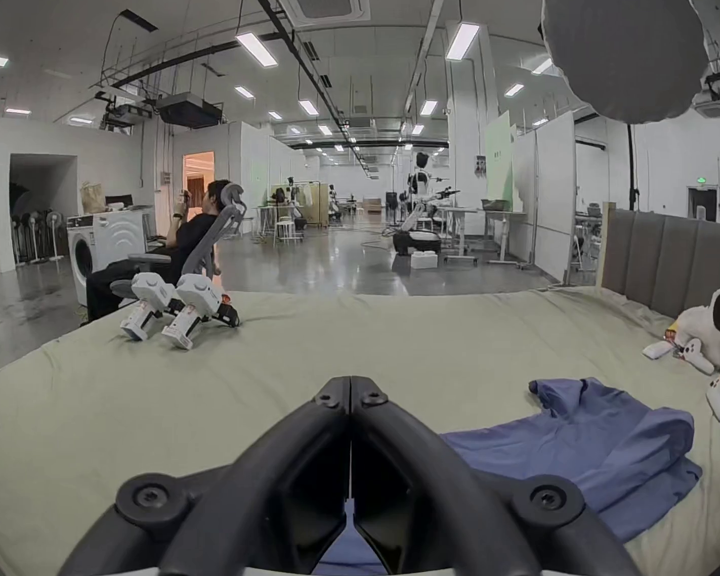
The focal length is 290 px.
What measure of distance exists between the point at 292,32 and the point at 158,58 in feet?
10.73

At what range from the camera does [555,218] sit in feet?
8.57

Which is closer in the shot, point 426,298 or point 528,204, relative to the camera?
point 426,298

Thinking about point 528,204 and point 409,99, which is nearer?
point 528,204

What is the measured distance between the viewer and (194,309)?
688 millimetres

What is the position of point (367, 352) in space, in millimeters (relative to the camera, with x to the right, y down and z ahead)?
(18, 154, 675)

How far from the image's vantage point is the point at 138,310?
0.67 m

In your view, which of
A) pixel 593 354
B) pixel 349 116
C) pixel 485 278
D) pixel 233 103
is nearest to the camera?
pixel 593 354

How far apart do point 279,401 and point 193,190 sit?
7.48 m

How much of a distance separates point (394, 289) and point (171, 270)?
202.3cm

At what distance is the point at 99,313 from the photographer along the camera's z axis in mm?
1251

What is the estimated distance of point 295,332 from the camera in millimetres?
774

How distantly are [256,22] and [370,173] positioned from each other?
454.3cm

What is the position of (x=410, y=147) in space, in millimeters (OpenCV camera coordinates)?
(1323, -3589, 6702)

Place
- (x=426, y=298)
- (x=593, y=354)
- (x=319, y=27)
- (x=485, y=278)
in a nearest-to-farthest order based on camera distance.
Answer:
(x=593, y=354) → (x=426, y=298) → (x=485, y=278) → (x=319, y=27)

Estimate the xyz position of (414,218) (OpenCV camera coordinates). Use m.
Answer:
(0.819, -1.019, 4.124)

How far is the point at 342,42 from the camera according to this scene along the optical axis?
4.84 m

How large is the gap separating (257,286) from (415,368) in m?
2.68

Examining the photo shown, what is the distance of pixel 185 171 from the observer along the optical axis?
6042 millimetres

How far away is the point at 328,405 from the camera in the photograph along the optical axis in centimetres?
9.1

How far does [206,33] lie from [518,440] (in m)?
6.43

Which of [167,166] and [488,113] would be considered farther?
[167,166]

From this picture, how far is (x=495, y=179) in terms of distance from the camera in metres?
3.77
